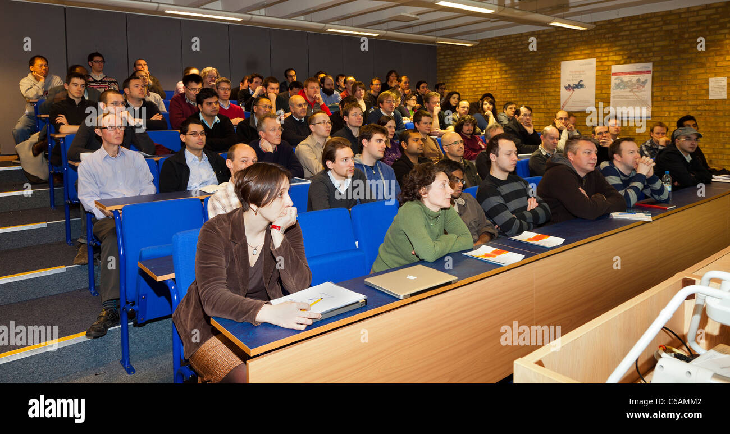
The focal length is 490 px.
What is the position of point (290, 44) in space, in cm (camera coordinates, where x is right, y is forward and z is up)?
(-165, 1070, 380)

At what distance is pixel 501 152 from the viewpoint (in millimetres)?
3174

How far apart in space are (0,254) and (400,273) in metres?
3.35

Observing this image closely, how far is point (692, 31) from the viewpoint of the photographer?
8367 mm

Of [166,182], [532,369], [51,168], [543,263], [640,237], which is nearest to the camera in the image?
[532,369]

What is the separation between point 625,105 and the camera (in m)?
9.40

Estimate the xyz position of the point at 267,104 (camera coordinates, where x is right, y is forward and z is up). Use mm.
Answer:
(-1119, 5547, 1289)

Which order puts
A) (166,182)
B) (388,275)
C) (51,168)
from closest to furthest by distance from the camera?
(388,275)
(166,182)
(51,168)

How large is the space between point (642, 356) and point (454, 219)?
1.21 metres

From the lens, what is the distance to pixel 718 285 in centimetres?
183

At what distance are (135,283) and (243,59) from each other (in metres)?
8.30

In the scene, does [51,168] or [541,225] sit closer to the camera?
[541,225]

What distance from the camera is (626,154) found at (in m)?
3.91

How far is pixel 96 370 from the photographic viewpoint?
8.87ft

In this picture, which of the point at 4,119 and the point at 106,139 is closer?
the point at 106,139

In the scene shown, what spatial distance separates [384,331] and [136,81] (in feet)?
15.5

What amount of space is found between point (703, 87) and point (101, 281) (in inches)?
376

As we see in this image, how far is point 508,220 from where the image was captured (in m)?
3.10

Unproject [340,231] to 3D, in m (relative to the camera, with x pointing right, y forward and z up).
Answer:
(-0.14, 2.73, -0.08)

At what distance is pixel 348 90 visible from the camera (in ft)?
29.6

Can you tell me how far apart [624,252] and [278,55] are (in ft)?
30.2

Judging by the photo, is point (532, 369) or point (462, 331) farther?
point (462, 331)

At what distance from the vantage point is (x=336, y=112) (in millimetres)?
7059
